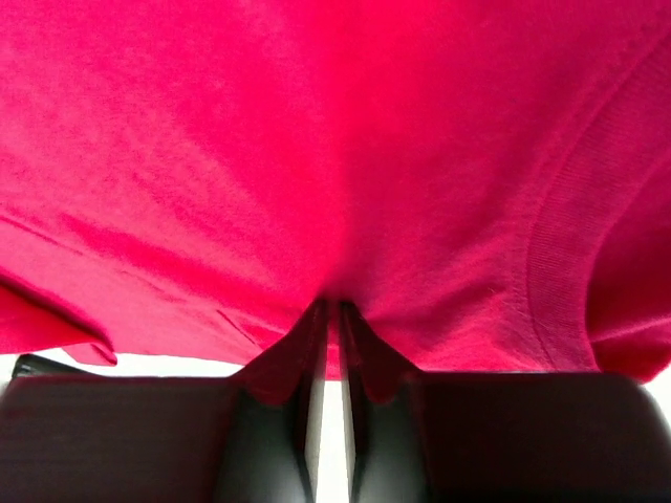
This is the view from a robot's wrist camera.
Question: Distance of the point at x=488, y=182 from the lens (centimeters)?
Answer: From where the picture was taken, the point at x=488, y=182 is about 9.1 centimeters away.

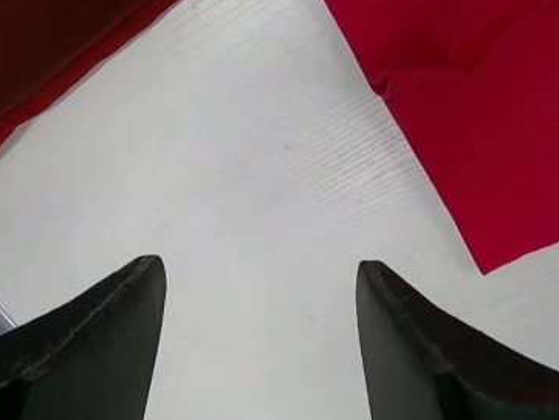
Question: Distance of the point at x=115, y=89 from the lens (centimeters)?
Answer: From where the picture was taken, the point at x=115, y=89 is about 30.5 centimeters away.

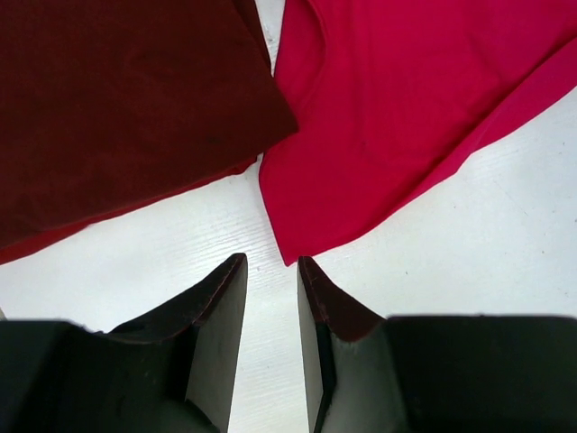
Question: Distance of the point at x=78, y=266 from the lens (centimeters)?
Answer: From where the picture was taken, the point at x=78, y=266 is about 29.8 centimeters away.

